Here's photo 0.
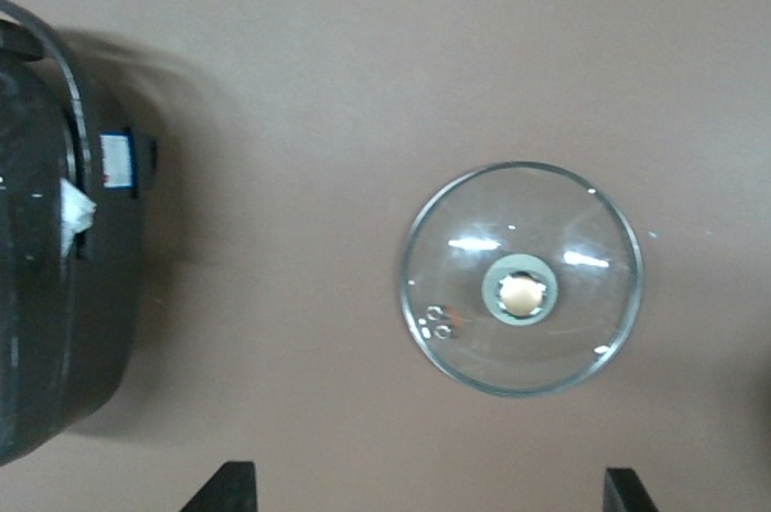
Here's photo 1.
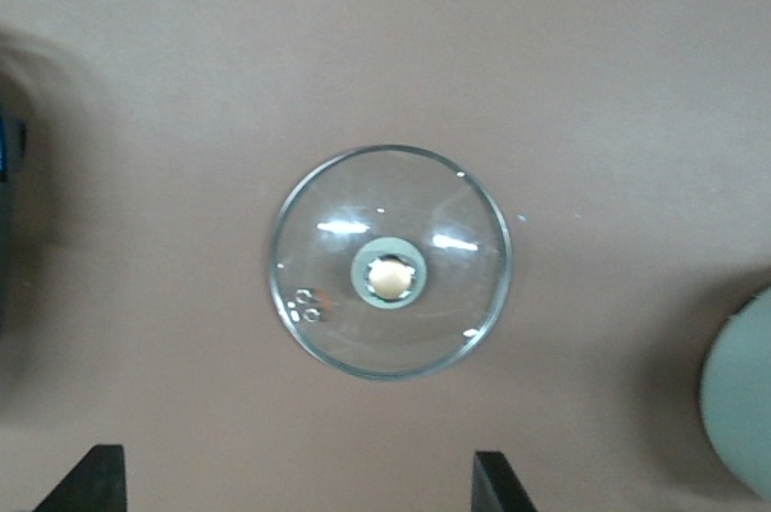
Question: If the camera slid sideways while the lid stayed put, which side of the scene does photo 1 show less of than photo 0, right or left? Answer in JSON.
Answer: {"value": "left"}

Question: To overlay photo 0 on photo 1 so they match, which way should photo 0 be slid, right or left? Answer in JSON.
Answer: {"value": "left"}

